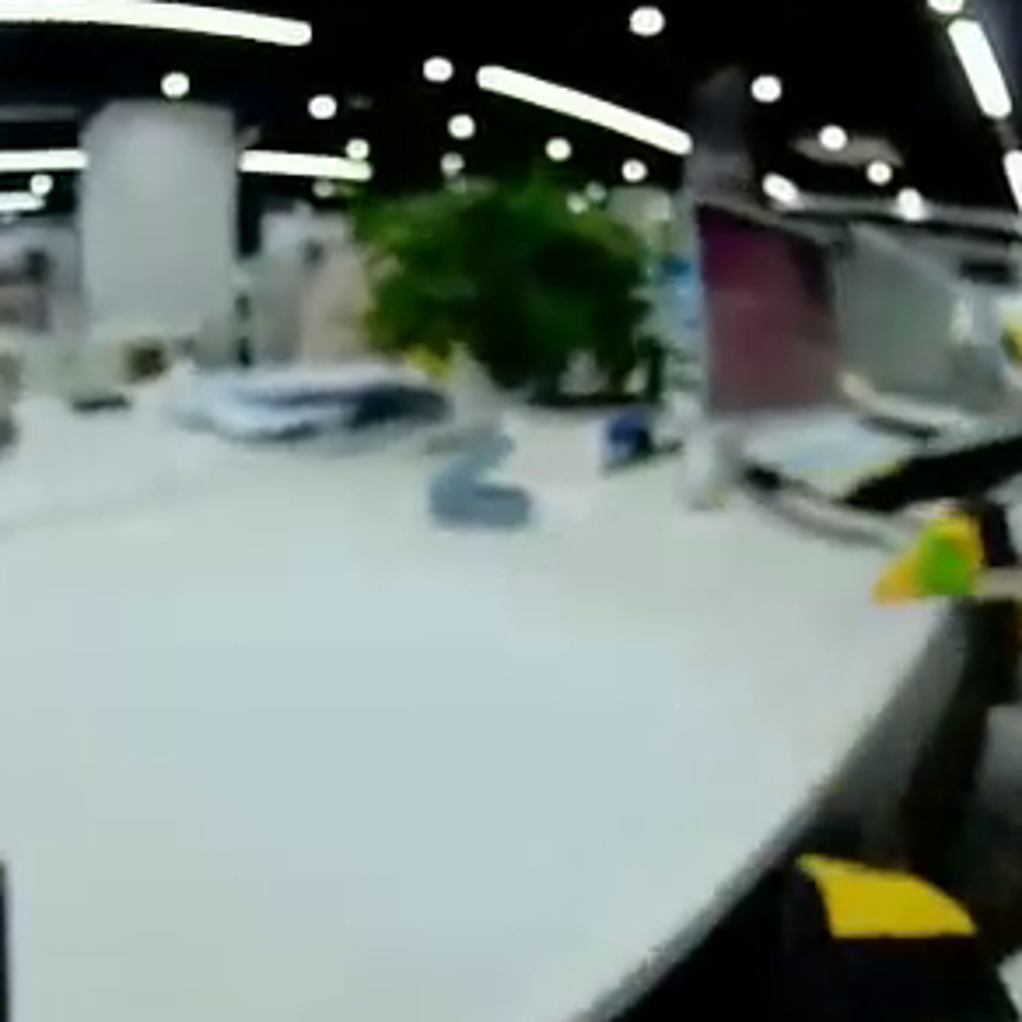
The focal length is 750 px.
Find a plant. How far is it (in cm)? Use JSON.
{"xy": [519, 278], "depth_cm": 62.7}
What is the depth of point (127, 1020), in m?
0.140
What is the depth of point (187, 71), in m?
4.579
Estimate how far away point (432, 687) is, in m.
0.302
